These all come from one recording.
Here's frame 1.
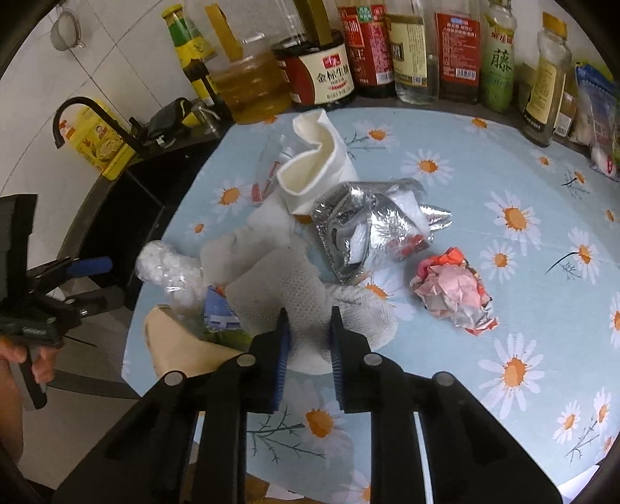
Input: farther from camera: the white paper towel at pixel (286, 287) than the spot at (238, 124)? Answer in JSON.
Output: {"result": false}
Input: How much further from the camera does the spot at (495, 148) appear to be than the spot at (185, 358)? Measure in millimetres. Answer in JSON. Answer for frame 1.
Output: {"result_mm": 61}
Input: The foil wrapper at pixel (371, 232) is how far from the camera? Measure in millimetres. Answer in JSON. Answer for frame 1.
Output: {"result_mm": 131}
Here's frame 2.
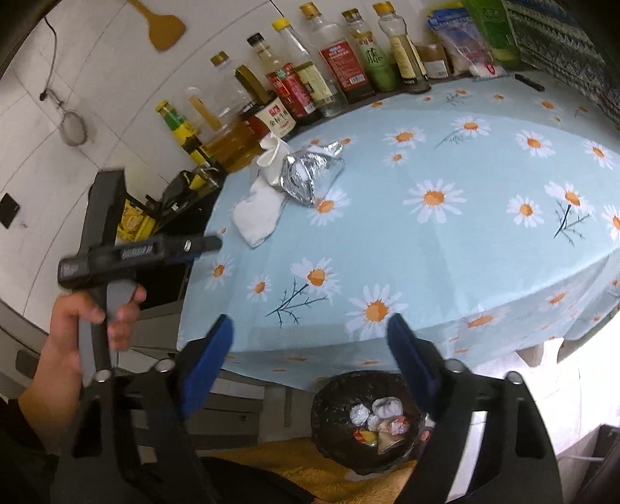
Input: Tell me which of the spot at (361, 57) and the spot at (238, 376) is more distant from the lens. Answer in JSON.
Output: {"result": "spot at (238, 376)"}
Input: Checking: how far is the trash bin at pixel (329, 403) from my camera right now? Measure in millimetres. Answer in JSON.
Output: {"result_mm": 486}
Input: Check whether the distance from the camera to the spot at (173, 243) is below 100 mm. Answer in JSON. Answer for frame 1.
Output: {"result": false}
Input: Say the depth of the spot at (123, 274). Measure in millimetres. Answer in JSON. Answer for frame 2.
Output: {"result_mm": 166}
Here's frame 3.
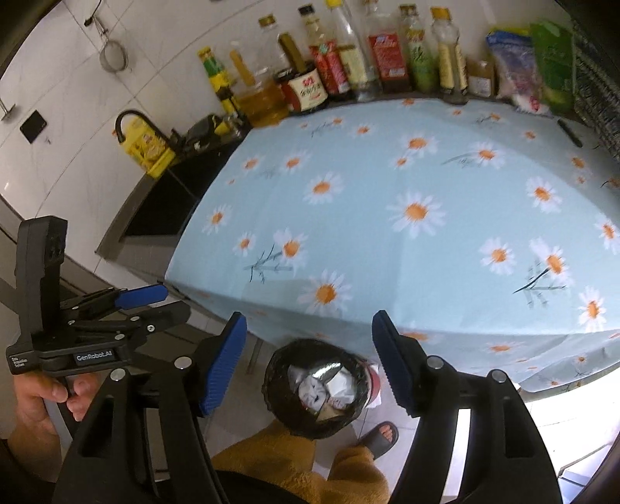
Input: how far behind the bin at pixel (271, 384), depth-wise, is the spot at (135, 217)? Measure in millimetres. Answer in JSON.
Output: {"result_mm": 94}
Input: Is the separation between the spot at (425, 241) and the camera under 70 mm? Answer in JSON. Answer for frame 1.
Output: {"result": false}
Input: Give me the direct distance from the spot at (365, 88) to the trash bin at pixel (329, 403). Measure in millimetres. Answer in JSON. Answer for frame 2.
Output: {"result_mm": 714}
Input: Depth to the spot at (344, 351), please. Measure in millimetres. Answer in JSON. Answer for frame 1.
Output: {"result_mm": 85}
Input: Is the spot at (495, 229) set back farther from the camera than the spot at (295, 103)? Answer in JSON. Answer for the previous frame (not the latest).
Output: {"result": false}
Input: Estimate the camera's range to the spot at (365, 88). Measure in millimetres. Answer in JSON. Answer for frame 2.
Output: {"result_mm": 402}
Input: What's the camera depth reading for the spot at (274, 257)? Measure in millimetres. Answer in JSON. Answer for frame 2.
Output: {"result_mm": 294}
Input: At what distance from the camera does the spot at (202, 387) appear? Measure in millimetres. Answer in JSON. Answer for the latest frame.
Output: {"result_mm": 67}
